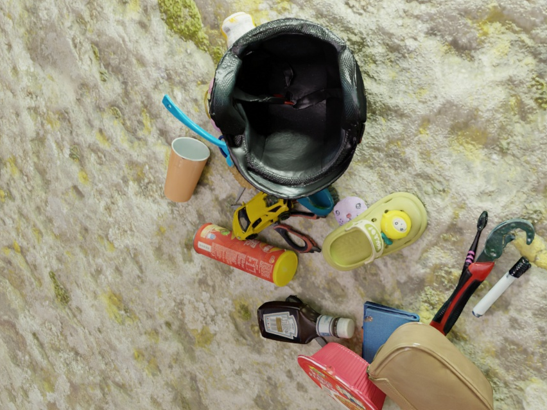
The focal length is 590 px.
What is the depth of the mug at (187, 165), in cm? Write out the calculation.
Edge pixels: (190, 137), (180, 202)
True span across the view ≈ 13.7 cm
Span in pixels = sqrt((190 - 180)^2 + (202 - 137)^2) = 66 px
Depth = focal length * true span / span in pixels = 590 * 13.7 / 66 = 122.5 cm
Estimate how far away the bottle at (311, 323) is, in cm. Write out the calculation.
Edge pixels: (257, 315), (354, 326)
True span across the view ≈ 18.8 cm
Span in pixels = sqrt((354 - 257)^2 + (326 - 315)^2) = 98 px
Depth = focal length * true span / span in pixels = 590 * 18.8 / 98 = 113.2 cm
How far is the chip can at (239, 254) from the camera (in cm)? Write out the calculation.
Edge pixels: (194, 237), (296, 271)
True span across the view ≈ 21.4 cm
Span in pixels = sqrt((296 - 194)^2 + (271 - 237)^2) = 108 px
Depth = focal length * true span / span in pixels = 590 * 21.4 / 108 = 116.9 cm
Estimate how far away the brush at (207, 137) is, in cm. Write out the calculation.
Edge pixels: (164, 95), (254, 187)
True span across the view ≈ 24.3 cm
Span in pixels = sqrt((254 - 164)^2 + (187 - 95)^2) = 129 px
Depth = focal length * true span / span in pixels = 590 * 24.3 / 129 = 111.1 cm
